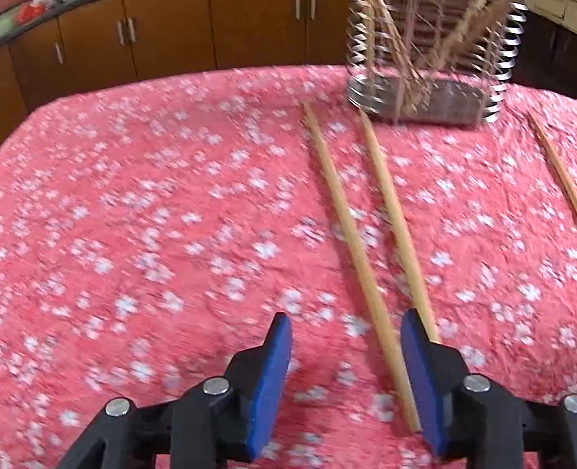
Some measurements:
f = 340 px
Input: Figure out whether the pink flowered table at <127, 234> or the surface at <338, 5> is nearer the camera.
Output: The pink flowered table at <127, 234>.
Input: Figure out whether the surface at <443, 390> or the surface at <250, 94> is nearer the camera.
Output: The surface at <443, 390>.
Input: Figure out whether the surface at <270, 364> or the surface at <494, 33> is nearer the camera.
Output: The surface at <270, 364>.
